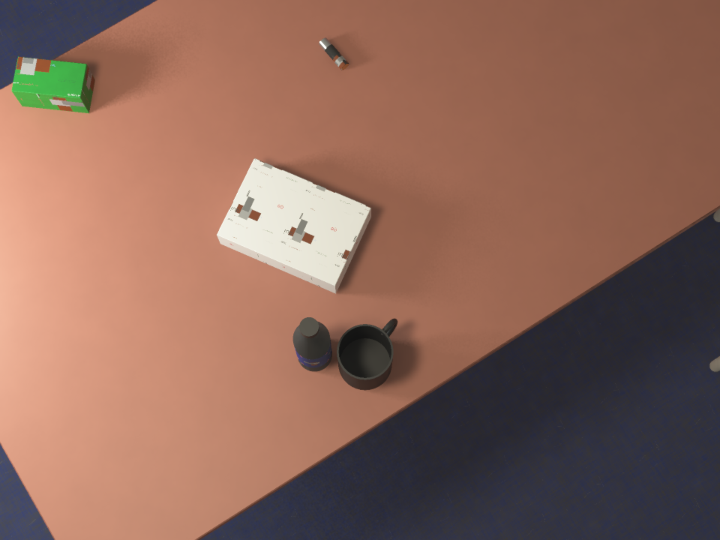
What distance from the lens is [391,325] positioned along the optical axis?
6.866ft

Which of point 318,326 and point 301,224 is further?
point 301,224

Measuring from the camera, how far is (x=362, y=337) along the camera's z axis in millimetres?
2171

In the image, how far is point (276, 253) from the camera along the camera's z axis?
2.158 metres

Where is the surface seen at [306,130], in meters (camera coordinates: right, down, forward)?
(-0.096, -0.250, 2.275)

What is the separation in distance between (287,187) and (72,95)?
411 mm

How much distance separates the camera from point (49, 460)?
6.993 feet

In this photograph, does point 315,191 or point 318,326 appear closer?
point 318,326

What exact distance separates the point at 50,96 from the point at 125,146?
6.11 inches

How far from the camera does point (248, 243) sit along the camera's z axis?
216.3 cm

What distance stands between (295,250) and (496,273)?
1.155 ft

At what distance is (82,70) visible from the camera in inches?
87.66

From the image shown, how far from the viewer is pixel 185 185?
2250 millimetres

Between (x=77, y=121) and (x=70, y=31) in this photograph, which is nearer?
(x=77, y=121)

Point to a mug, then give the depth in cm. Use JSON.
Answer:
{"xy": [366, 355], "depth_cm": 216.9}

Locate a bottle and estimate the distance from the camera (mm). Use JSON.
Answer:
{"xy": [313, 345], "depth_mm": 2004}

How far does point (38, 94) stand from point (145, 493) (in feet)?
2.350

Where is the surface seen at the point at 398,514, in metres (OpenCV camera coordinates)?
(0.091, 0.578, 3.003)

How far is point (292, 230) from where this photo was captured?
7.114 ft
